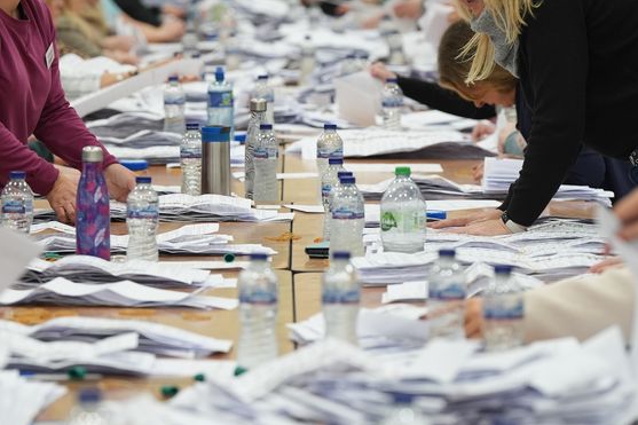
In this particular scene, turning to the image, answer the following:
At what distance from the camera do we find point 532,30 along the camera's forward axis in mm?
6529

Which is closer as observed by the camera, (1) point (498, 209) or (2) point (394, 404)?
(2) point (394, 404)

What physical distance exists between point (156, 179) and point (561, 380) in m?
4.45

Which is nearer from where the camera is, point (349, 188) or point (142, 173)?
point (349, 188)

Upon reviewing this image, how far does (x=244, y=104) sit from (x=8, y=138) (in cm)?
364

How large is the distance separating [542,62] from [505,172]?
1504 millimetres

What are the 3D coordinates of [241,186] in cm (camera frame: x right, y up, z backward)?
(-21, 7, -834)

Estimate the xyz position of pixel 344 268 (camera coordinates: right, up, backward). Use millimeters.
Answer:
(41, -92, -5020)

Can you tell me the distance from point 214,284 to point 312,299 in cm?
32

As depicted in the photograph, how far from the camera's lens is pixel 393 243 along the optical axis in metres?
6.58

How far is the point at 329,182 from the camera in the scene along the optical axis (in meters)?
7.81

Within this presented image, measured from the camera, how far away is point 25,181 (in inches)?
296

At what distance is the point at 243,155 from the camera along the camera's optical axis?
358 inches

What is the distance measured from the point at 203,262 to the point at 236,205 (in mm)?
1089

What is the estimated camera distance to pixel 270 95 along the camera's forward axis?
9877 mm

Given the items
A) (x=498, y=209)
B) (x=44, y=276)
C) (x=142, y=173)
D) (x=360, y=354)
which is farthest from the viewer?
(x=142, y=173)

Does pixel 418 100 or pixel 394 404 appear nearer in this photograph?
pixel 394 404

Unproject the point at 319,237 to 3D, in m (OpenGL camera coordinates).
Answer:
(0.00, -0.06, -6.99)

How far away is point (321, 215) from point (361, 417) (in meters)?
3.43

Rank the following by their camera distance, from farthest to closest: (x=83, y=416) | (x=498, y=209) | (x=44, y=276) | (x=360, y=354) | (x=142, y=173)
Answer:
(x=142, y=173)
(x=498, y=209)
(x=44, y=276)
(x=360, y=354)
(x=83, y=416)

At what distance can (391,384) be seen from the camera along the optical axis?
4.23 metres

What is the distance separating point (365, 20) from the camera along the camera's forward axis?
16.3 metres

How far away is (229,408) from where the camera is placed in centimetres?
431
